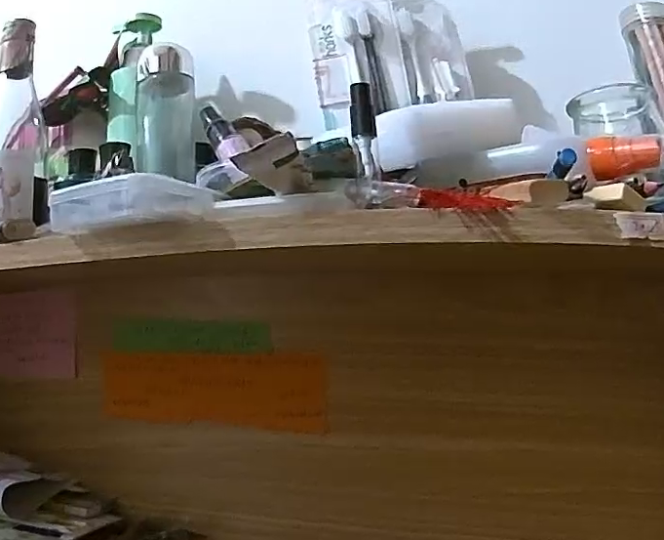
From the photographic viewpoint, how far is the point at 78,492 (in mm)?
506

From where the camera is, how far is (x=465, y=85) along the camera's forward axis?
442mm

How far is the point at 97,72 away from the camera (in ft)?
1.514

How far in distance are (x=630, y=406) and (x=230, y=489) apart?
350mm

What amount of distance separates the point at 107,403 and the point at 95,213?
1.001 ft

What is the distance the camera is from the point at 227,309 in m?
0.502

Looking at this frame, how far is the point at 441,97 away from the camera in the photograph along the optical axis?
44.0 centimetres

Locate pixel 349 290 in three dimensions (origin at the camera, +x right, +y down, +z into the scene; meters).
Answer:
(0.014, 0.016, 0.484)

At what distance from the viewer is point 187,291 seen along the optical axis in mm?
509

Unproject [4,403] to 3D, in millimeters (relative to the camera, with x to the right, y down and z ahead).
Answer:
(-333, 126, 538)

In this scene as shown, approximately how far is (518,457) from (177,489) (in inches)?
11.79

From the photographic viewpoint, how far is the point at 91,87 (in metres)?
0.461

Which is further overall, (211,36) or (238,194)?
(211,36)

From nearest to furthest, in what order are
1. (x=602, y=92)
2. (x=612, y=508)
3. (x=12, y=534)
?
(x=602, y=92)
(x=12, y=534)
(x=612, y=508)

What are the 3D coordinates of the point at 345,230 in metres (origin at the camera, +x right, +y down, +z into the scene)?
(0.006, -0.017, 0.265)

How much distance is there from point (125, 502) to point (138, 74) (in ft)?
1.249

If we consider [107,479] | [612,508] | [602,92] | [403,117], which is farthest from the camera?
[107,479]

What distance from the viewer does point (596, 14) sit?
0.476 m

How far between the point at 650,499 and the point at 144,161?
46.9cm

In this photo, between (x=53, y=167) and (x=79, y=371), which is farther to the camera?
(x=79, y=371)

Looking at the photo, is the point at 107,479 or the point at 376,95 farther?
the point at 107,479

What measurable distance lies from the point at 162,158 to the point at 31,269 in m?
0.132

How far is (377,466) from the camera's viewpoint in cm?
47.2
